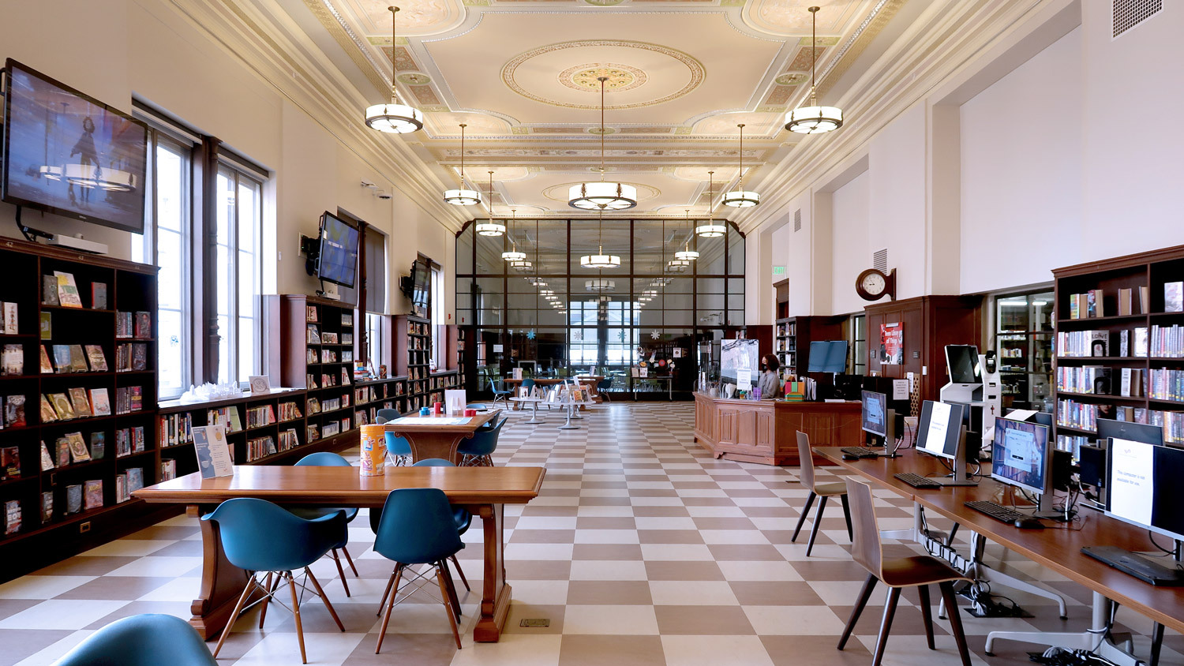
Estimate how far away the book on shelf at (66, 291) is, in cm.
472.7
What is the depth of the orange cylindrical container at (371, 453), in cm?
382.8
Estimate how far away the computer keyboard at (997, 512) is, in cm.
330.5
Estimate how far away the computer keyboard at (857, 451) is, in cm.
520.7
